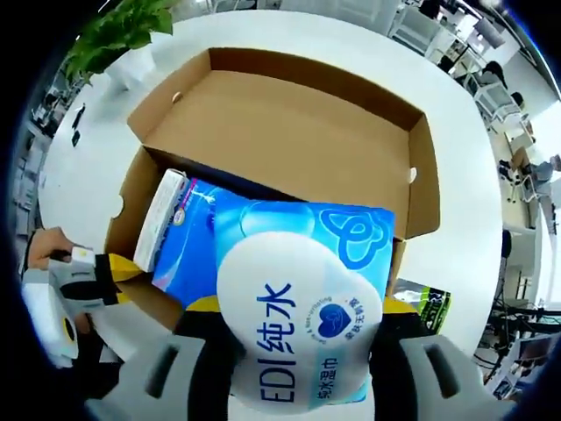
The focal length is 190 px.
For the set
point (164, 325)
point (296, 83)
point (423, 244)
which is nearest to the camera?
point (164, 325)

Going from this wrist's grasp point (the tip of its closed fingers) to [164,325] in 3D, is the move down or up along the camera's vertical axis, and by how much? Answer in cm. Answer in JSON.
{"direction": "down", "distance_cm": 5.1}

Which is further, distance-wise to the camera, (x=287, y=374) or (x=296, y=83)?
(x=296, y=83)

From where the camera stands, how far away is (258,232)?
0.07m

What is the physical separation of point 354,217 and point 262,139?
0.12 meters

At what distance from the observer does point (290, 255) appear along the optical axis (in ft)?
0.24

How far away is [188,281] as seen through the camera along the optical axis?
0.513 ft

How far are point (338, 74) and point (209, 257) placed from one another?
0.24m

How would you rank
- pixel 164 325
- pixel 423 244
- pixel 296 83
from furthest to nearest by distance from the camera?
pixel 423 244
pixel 296 83
pixel 164 325

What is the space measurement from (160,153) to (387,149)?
0.24 m

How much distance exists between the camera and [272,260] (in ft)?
0.24

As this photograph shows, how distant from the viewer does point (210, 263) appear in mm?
162

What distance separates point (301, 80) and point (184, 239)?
22.7cm

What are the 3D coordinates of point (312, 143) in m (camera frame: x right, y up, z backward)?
(0.018, 0.067, -0.165)

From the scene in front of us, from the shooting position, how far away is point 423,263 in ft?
0.78

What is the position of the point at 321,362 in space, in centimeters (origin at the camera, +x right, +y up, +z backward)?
(1.4, -7.3, -6.9)

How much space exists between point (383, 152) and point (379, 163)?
0.02 metres

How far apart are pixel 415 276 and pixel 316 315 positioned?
9.81 inches

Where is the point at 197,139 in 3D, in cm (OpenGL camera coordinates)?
(-9.3, 7.3, -15.3)

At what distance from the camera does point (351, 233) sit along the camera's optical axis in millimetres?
80

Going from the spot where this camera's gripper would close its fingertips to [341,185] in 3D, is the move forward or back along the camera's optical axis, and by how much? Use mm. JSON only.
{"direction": "forward", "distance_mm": 27}

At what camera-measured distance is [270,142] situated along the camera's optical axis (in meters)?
0.16

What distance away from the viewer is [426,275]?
9.19 inches

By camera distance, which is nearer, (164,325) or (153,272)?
(164,325)

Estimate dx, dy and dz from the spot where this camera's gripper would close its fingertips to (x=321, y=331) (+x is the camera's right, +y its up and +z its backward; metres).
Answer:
(0.001, 0.003, 0.058)

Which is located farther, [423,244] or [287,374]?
[423,244]

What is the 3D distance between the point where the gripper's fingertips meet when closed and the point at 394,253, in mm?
84
